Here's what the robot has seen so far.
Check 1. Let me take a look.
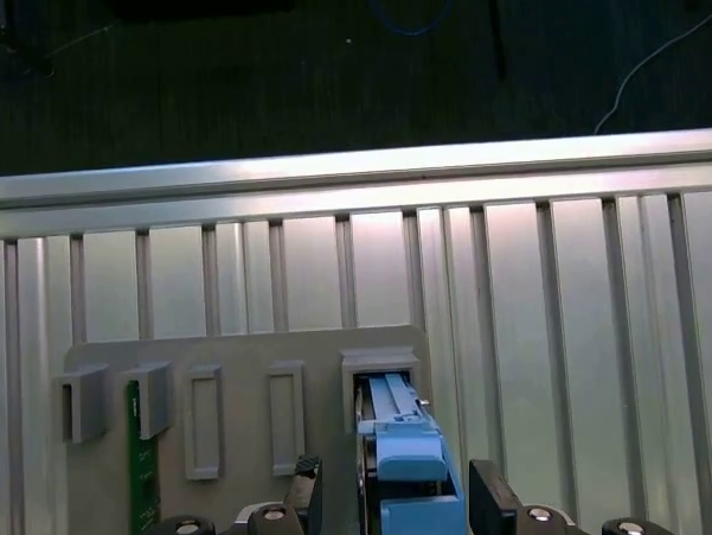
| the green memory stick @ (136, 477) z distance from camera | 0.240m |
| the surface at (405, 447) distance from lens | 0.119m |
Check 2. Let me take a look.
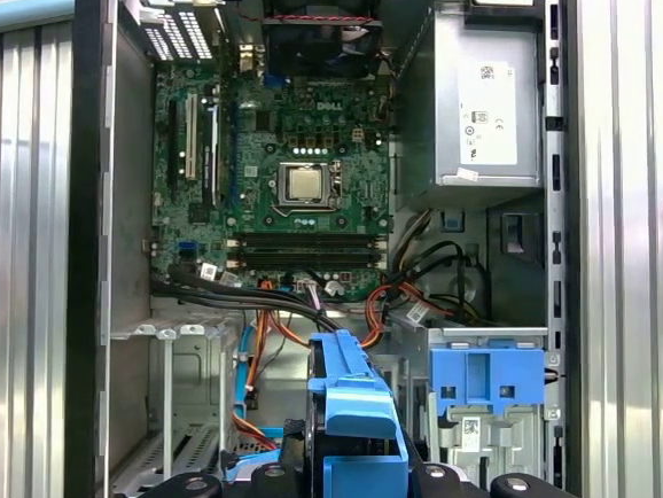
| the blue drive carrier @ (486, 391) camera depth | 0.319m |
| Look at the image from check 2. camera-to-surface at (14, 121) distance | 0.474m |
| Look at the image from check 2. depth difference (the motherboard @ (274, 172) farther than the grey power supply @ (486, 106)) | 0.127m |
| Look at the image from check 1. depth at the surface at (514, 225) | 0.274m |
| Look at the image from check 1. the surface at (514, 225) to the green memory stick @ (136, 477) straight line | 0.247m |
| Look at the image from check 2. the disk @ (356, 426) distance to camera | 0.109m |
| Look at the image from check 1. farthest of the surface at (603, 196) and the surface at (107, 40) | the surface at (107, 40) |
